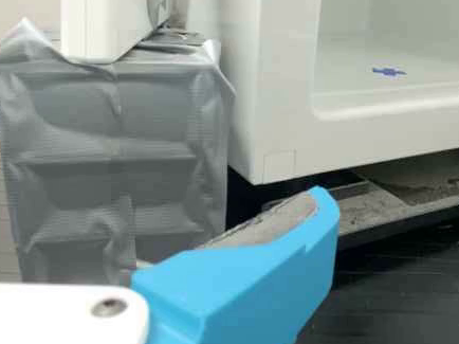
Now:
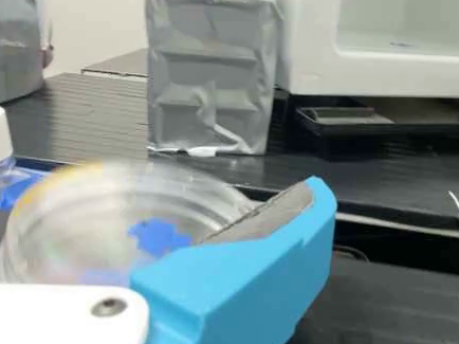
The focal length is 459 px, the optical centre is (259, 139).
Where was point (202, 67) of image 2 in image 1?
[104, 178]
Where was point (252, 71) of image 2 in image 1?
[189, 175]
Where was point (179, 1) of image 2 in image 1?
[47, 79]
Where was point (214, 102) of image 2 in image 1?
[130, 228]
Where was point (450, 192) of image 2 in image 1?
out of view
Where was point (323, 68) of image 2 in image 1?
[297, 141]
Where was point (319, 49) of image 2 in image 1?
[290, 115]
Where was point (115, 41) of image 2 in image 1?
hidden
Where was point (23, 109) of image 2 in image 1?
out of view
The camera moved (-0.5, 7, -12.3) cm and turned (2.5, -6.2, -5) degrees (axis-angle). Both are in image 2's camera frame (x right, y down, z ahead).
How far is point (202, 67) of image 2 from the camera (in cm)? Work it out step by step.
Match in image 1: (104, 178)
Lens distortion: small
Without the rotation = (104, 178) rotated by (-2.5, 6.2, 5) degrees = (153, 186)
Disparity in y = 186 - 67 = 119 px
Pixels from centre = 186 - 139 = 47 px
Depth = (focal length * move down - pixels from centre * move ahead) / disparity = (459 * 7 - 47 * (-12.3)) / 119 = (3213 - (-578.1)) / 119 = 3791.1 / 119 = 31.9 cm
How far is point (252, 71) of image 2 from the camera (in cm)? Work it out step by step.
Match in image 1: (189, 175)
Lens distortion: small
Without the rotation = (189, 175) rotated by (-2.5, 6.2, 5) degrees = (235, 191)
Disparity in y = 191 - 71 = 120 px
Pixels from centre = 191 - 139 = 52 px
Depth = (focal length * move down - pixels from centre * move ahead) / disparity = (459 * 7 - 52 * (-12.3)) / 120 = (3213 - (-639.6)) / 120 = 3852.6 / 120 = 32.1 cm
